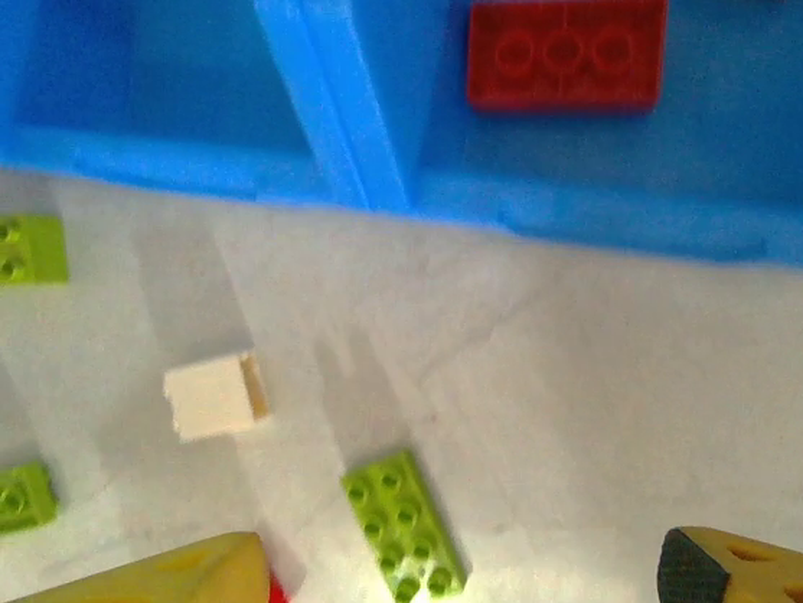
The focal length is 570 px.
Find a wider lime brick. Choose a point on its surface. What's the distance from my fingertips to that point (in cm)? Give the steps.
Where the fingertips would meet: pixel (463, 562), depth ≈ 9.3 cm
Wider lime brick: pixel (404, 525), depth ≈ 23.1 cm
Forward = object depth - fingertip depth = 23.1 - 9.3 = 13.8 cm
Right of the fingertips ≈ -2.2 cm
Down from the fingertips ≈ 3.7 cm
Straight-line distance = sqrt(forward^2 + right^2 + down^2) = sqrt(13.8^2 + (-2.2)^2 + 3.7^2) = 14.5 cm
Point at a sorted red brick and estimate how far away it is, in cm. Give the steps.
Location: (565, 55)
Opposite edges: (467, 56), (662, 56)
Apparent span = 662 - 467 = 195 px
Physical span ≈ 6.5 cm
Depth = focal length * physical span / apparent span = 570 * 6.5 / 195 = 19.0 cm
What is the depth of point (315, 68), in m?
0.13
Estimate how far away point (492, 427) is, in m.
0.23
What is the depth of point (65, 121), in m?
0.22
